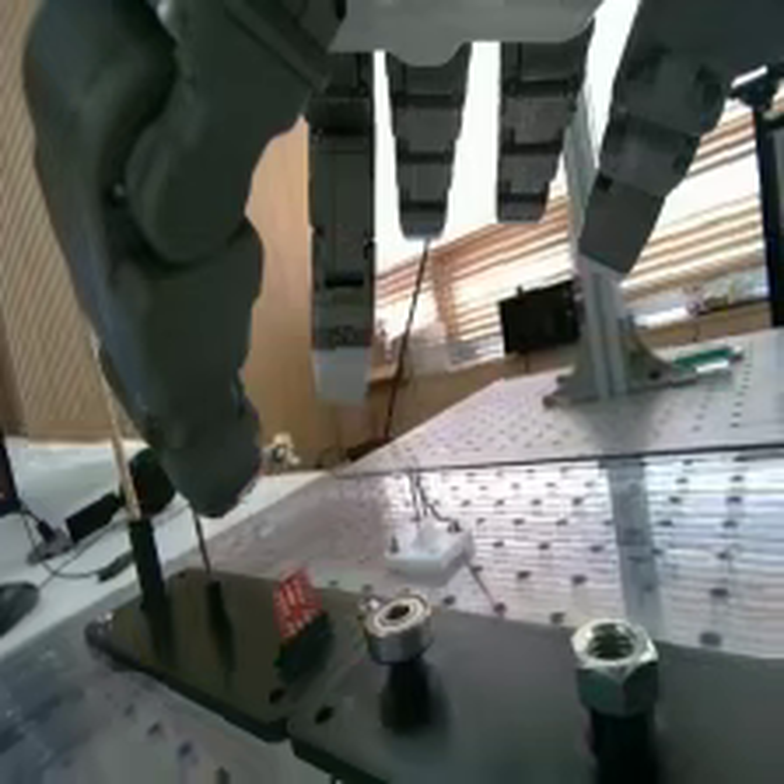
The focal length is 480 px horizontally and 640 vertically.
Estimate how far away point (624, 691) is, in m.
0.11
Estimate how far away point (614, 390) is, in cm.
48.4
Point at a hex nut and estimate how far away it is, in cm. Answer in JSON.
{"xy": [617, 659], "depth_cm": 11.9}
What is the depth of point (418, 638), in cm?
15.4
